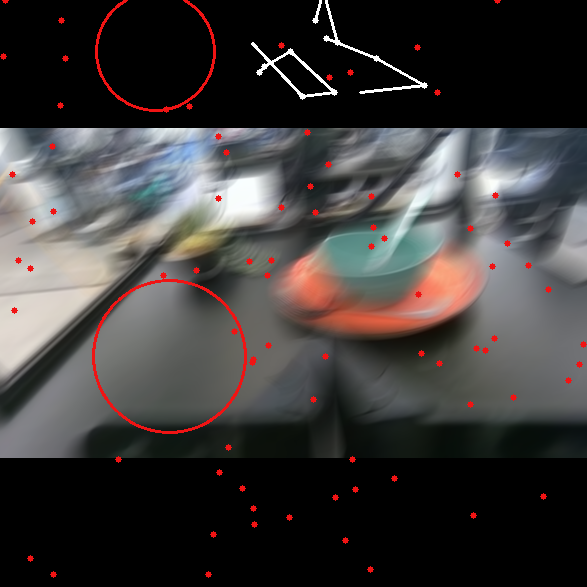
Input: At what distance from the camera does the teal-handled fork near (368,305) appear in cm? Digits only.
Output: 39.9
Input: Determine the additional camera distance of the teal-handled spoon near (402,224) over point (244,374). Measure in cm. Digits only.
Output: 9.9
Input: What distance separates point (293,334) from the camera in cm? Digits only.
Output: 39.2
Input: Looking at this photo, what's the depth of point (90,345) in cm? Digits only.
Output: 43.0
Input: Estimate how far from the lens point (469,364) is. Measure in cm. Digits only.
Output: 31.0
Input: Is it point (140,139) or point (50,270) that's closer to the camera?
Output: point (50,270)
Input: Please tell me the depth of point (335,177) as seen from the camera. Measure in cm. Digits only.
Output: 101.8
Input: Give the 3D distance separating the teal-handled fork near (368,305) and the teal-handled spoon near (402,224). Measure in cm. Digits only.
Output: 13.8
